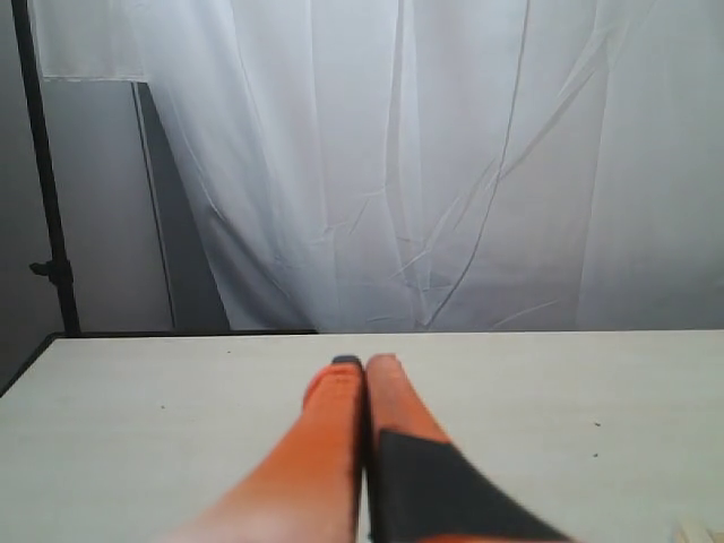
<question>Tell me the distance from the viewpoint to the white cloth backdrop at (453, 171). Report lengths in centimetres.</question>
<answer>Roughly 84.0 centimetres</answer>
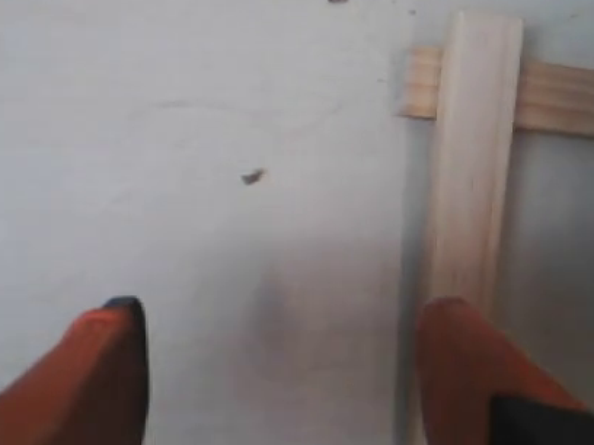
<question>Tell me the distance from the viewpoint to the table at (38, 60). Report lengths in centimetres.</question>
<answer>Roughly 15.7 centimetres</answer>
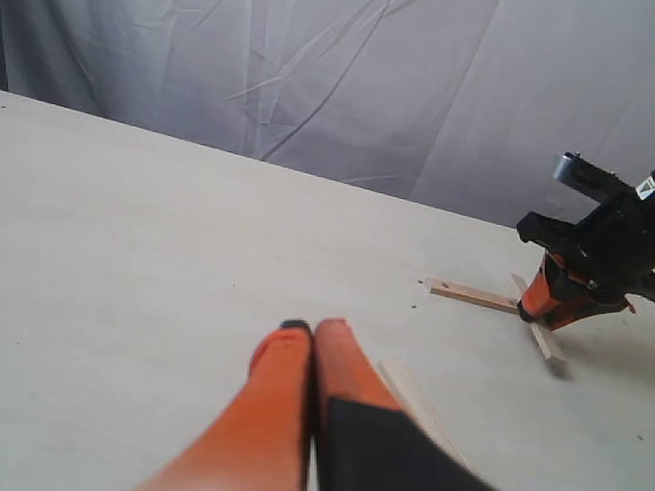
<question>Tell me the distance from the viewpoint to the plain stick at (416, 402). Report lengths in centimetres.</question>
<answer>Roughly 42.9 centimetres</answer>
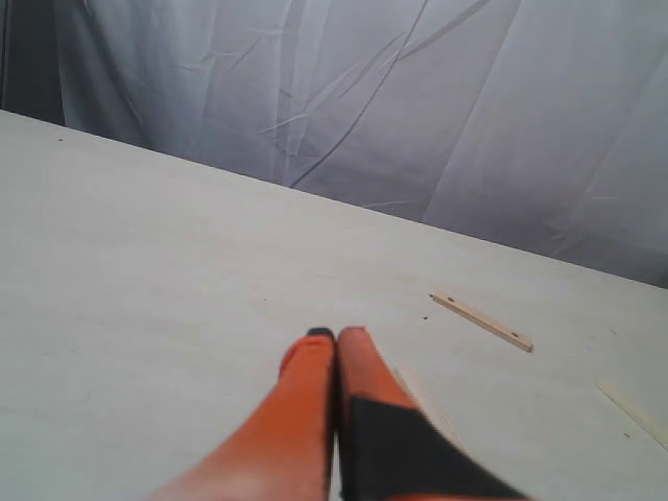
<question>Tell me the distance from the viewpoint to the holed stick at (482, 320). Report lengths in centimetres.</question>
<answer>Roughly 56.1 centimetres</answer>
